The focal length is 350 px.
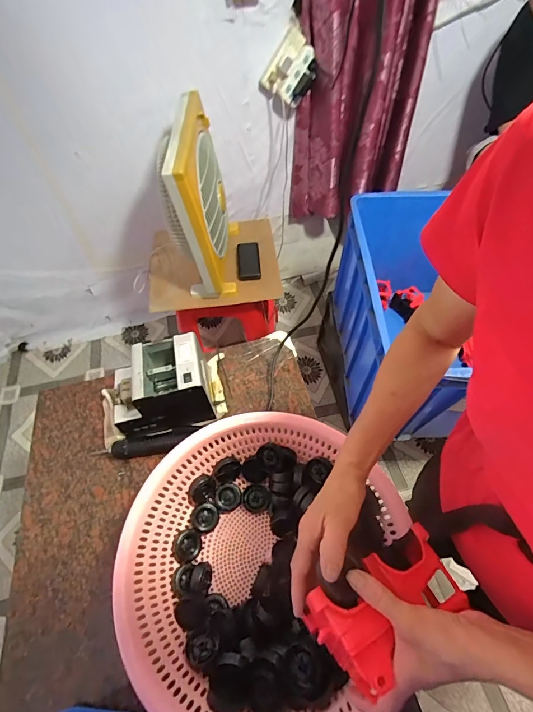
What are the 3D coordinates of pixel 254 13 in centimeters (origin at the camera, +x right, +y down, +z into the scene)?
(-3.8, -108.1, 112.1)

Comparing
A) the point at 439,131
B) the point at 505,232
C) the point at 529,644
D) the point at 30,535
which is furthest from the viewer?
the point at 439,131

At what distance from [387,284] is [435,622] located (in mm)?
1102

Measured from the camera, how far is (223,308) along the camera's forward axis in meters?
1.161

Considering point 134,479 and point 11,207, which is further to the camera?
point 11,207

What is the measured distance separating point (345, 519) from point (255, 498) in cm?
29.0

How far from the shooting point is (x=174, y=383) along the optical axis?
71.2cm

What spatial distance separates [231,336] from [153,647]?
1.342m

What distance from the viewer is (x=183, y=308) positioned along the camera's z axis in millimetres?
1125

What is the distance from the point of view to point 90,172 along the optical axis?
1.176 meters

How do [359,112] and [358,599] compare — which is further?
[359,112]

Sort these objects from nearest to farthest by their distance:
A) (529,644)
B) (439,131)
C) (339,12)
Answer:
(529,644)
(339,12)
(439,131)

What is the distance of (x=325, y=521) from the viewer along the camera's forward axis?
1.187 feet

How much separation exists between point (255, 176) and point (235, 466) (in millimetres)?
1216

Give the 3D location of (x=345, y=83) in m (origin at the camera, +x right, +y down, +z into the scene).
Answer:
(0.261, -0.901, 1.175)

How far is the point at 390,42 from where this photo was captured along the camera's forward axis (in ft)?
3.644

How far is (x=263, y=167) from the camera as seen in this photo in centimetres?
141.3

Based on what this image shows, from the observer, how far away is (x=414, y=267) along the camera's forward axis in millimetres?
1249

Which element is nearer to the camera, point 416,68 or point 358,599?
point 358,599

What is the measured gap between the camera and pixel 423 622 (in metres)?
0.307

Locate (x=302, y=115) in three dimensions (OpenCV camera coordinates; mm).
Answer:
(127, -846, 1250)

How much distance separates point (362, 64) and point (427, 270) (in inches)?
28.83

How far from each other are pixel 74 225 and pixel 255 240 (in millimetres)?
666
